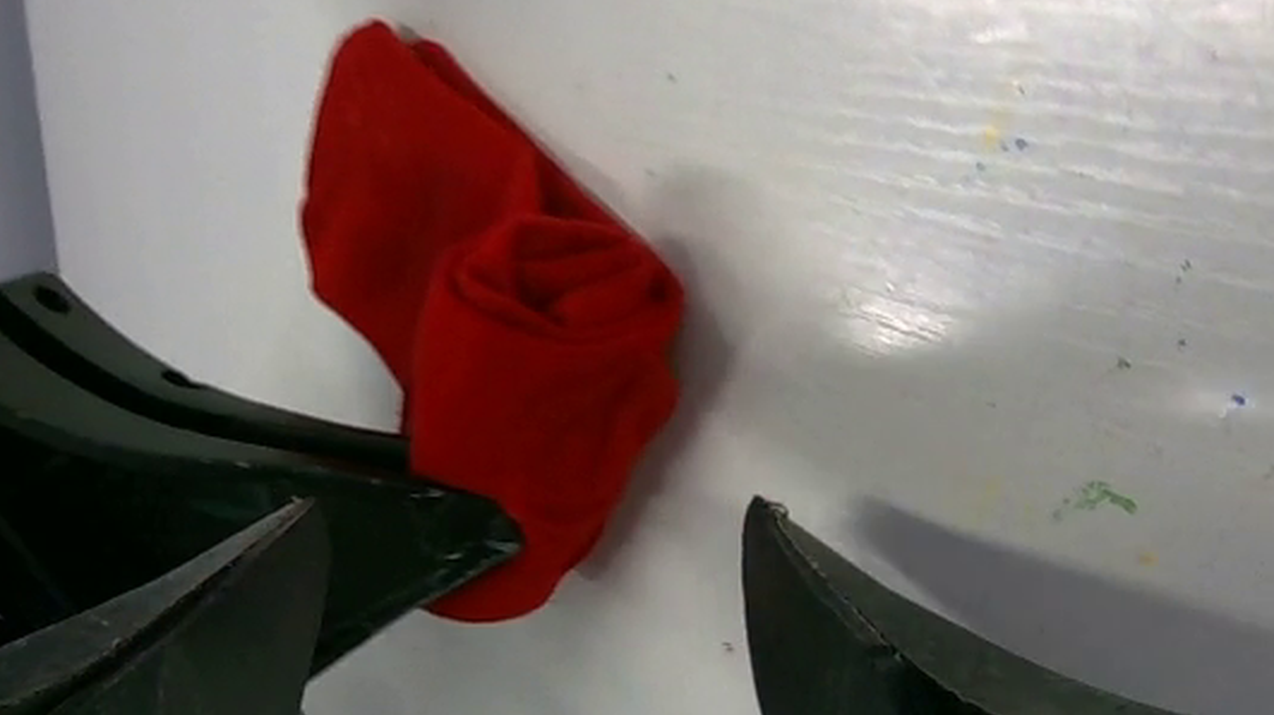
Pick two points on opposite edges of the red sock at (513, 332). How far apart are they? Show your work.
Physical span ~ 12.1 cm
Opposite edges: (407, 43), (592, 546)
Span in pixels = sqrt((592 - 407)**2 + (546 - 43)**2) = 536 px
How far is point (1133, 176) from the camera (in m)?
0.113
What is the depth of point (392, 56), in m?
0.217
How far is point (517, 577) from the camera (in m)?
0.195
